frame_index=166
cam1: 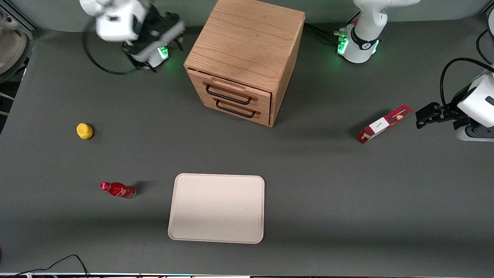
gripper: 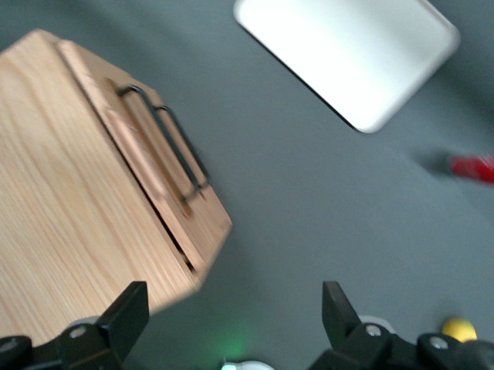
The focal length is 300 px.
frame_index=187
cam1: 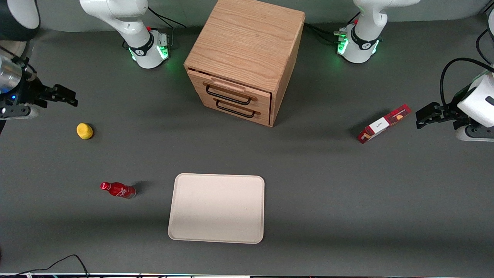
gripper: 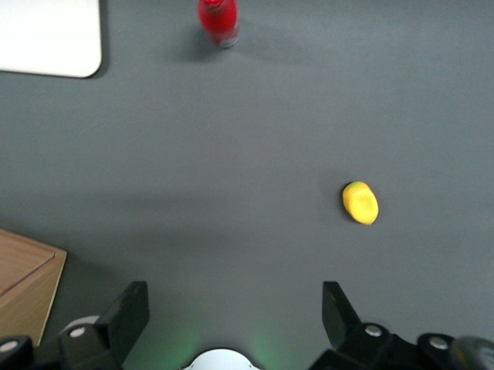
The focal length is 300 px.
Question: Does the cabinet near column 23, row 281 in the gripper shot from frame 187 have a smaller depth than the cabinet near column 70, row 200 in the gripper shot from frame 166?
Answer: No.

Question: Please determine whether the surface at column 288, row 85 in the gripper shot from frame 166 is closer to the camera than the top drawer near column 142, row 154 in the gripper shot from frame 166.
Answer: No.

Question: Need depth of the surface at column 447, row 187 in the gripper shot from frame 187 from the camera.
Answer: 57.3 cm.

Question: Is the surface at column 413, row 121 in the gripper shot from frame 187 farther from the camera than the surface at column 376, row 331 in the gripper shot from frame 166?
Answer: Yes.

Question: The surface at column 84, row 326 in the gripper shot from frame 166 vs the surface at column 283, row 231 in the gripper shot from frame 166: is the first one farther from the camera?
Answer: No.

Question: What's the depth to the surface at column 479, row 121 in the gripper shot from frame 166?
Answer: 61.5 cm.

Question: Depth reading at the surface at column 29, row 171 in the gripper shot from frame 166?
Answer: 31.8 cm.

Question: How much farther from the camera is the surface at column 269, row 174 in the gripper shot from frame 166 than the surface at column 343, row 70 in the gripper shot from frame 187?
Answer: 14.3 cm.

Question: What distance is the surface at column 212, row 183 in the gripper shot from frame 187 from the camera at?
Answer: 55.2 cm.

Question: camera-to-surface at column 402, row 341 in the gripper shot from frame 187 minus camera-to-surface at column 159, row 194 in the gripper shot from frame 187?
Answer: -45.5 cm.

